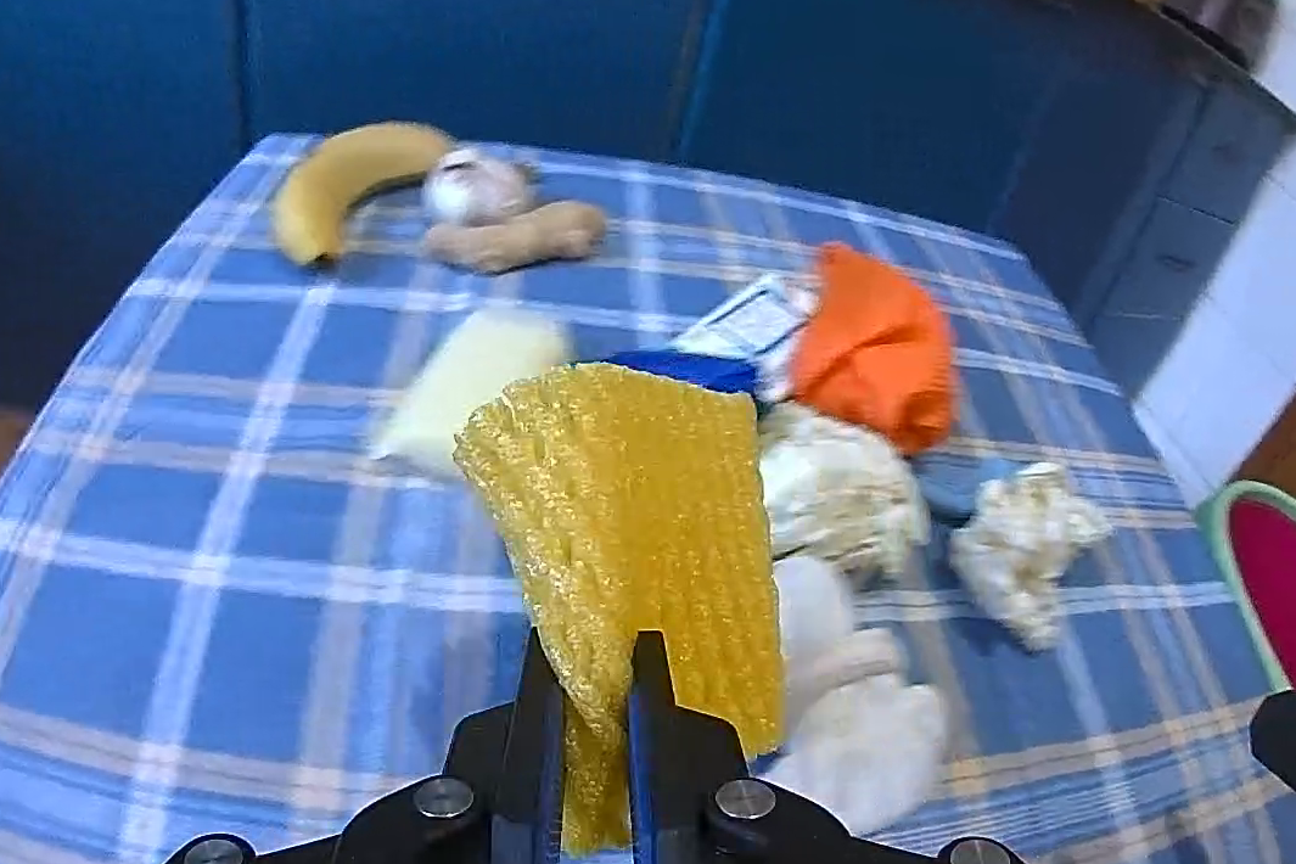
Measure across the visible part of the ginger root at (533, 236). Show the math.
True span ≈ 9.0 cm
Endpoints: (428, 255), (606, 223)
Span in pixels = √((606 - 428)² + (255 - 223)²) = 181 px
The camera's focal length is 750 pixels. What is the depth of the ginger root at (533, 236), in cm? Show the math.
Depth = focal length × true span / span in pixels = 750 × 9.0 / 181 = 37.3 cm
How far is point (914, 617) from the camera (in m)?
0.245
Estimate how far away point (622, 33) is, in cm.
56.3
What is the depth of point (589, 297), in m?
0.348
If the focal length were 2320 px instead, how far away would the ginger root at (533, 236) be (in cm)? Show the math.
Depth = focal length × true span / span in pixels = 2320 × 9.0 / 181 = 115.4 cm
